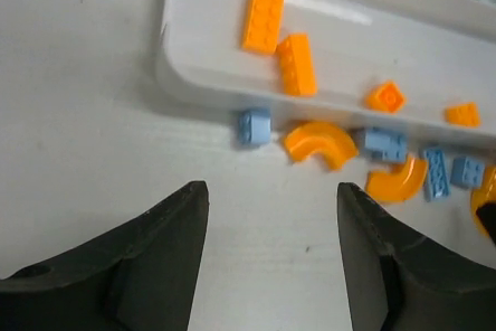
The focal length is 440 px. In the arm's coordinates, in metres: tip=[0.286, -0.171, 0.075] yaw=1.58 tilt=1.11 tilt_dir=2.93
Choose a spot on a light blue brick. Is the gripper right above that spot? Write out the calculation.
Light blue brick: at (467, 170)
Spot straight below the gripper: (224, 200)
Error right in the picture ≈ 0.150 m
Error up in the picture ≈ 0.020 m
Picture right, in the arm's axes = (cos(yaw), sin(yaw)) = (cos(1.58), sin(1.58)) = (-0.009, 1.000)
Picture up, in the arm's axes = (-sin(yaw), cos(yaw)) = (-1.000, -0.009)
Move = error right × picture right + error up × picture up = 0.150 × (-0.009, 1.000) + 0.020 × (-1.000, -0.009) = (-0.021, 0.150) m
Goal = tip + move = (0.286, -0.171) + (-0.021, 0.150) = (0.265, -0.021) m
Distance to move = √((-0.021)² + 0.150²) = 0.151 m
Lined up (within 0.02 m)? 0.151 ≥ 0.02, so no
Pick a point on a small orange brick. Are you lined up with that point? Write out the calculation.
Small orange brick: at (465, 114)
Spot straight below the gripper: (224, 200)
Error right in the picture ≈ 0.147 m
Error up in the picture ≈ 0.054 m
Picture right, in the arm's axes = (cos(yaw), sin(yaw)) = (cos(1.58), sin(1.58)) = (-0.009, 1.000)
Picture up, in the arm's axes = (-sin(yaw), cos(yaw)) = (-1.000, -0.009)
Move = error right × picture right + error up × picture up = 0.147 × (-0.009, 1.000) + 0.054 × (-1.000, -0.009) = (-0.055, 0.147) m
Goal = tip + move = (0.286, -0.171) + (-0.055, 0.147) = (0.231, -0.024) m
Distance to move = √((-0.055)² + 0.147²) = 0.157 m
Lined up (within 0.02 m)? 0.157 ≥ 0.02, so no
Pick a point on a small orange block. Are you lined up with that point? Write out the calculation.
Small orange block: at (264, 19)
Spot straight below the gripper: (224, 200)
Error right in the picture ≈ 0.015 m
Error up in the picture ≈ 0.091 m
Picture right, in the arm's axes = (cos(yaw), sin(yaw)) = (cos(1.58), sin(1.58)) = (-0.009, 1.000)
Picture up, in the arm's axes = (-sin(yaw), cos(yaw)) = (-1.000, -0.009)
Move = error right × picture right + error up × picture up = 0.015 × (-0.009, 1.000) + 0.091 × (-1.000, -0.009) = (-0.091, 0.014) m
Goal = tip + move = (0.286, -0.171) + (-0.091, 0.014) = (0.195, -0.157) m
Distance to move = √((-0.091)² + 0.014²) = 0.092 m
Lined up (within 0.02 m)? 0.092 ≥ 0.02, so no
